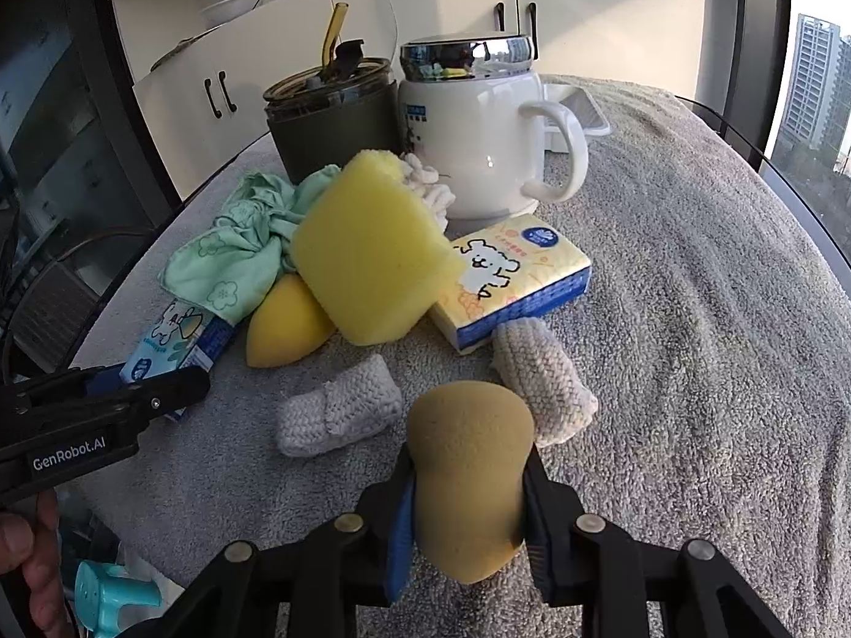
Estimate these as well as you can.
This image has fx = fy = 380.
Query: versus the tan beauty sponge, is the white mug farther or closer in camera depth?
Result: Farther.
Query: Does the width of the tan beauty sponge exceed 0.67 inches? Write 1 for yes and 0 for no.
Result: 1
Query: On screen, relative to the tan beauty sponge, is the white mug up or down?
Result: Up.
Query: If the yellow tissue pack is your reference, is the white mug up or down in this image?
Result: Up.
